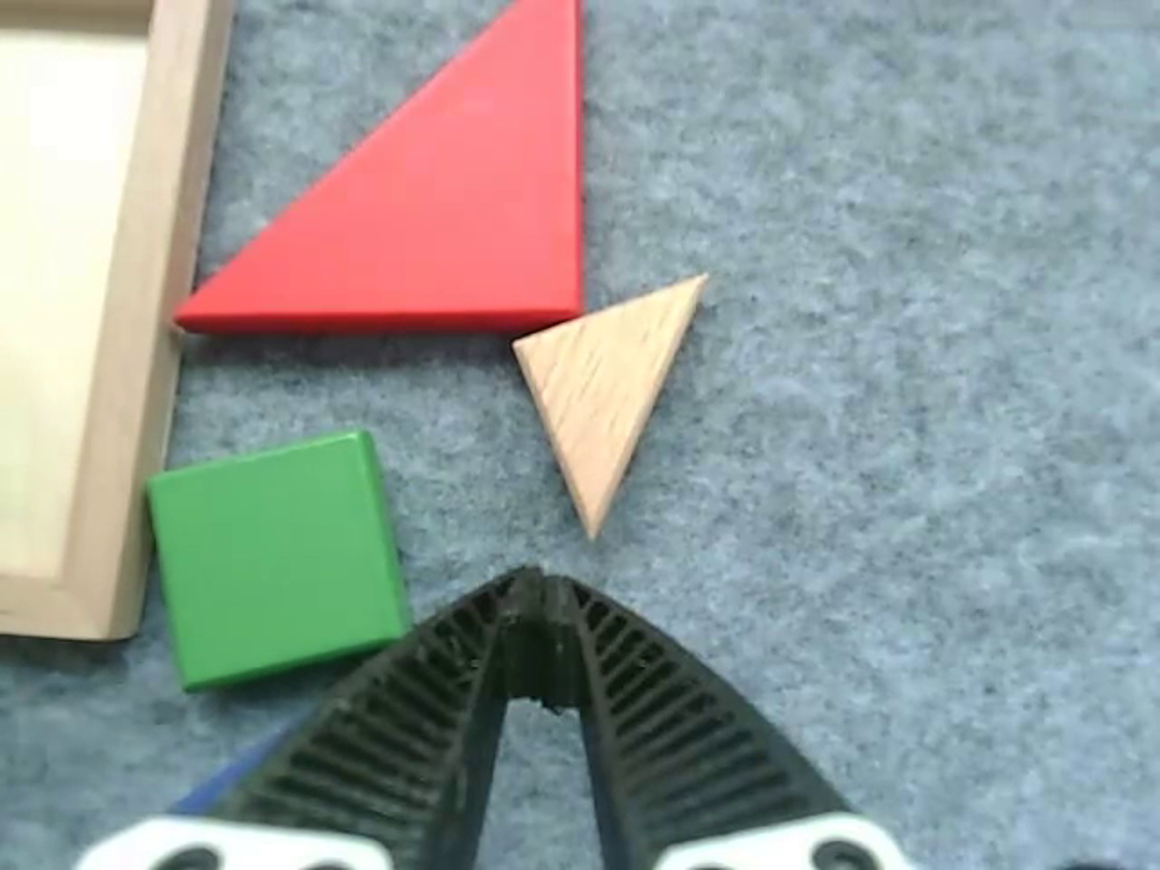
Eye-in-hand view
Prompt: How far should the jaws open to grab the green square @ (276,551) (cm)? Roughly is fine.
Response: It measures about 4 cm.

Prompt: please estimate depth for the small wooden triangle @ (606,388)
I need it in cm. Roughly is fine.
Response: Depth: 13 cm.

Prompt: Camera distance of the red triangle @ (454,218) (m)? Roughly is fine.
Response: Somewhere near 0.14 m.

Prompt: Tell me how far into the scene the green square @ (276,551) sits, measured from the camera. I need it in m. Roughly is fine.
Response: I'd estimate 0.13 m.

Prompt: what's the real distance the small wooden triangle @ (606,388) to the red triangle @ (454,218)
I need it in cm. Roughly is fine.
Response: My estimate is 4 cm.

